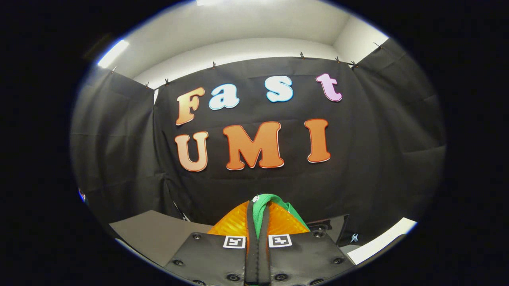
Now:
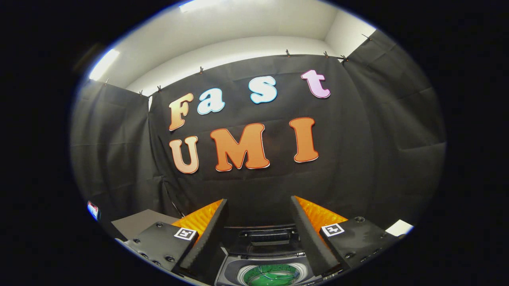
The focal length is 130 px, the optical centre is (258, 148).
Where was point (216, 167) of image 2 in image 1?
[227, 165]
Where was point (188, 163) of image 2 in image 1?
[195, 160]
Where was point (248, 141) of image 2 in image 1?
[263, 139]
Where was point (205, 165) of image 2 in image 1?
[214, 162]
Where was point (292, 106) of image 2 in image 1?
[306, 107]
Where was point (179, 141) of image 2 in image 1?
[187, 136]
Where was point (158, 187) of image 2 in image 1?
[159, 185]
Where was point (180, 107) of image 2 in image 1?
[190, 101]
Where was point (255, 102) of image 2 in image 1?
[271, 101]
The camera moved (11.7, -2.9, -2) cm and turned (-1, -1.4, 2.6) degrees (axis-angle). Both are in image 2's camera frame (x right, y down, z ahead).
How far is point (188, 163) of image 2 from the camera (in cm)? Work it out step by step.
In image 1: (195, 160)
Lens distortion: too large to triangulate
Estimated depth ≈ 98.5 cm
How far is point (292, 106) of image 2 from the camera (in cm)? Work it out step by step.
In image 1: (306, 107)
Lens distortion: too large to triangulate
Estimated depth ≈ 84.8 cm
